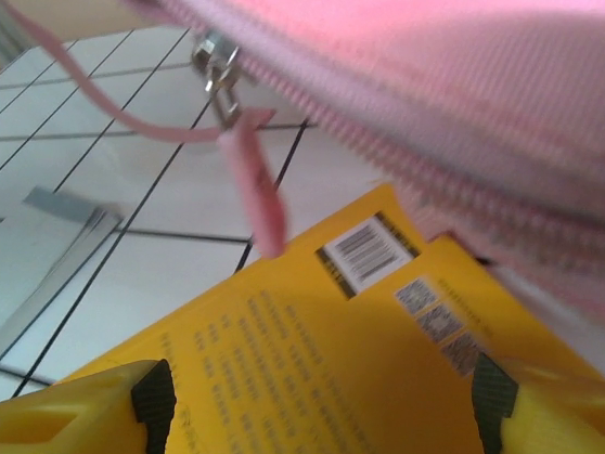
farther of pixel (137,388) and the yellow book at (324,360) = yellow book at (324,360)
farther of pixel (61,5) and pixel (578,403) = pixel (61,5)
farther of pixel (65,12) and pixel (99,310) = pixel (65,12)
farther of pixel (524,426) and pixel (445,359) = pixel (445,359)
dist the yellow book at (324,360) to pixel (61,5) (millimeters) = 614
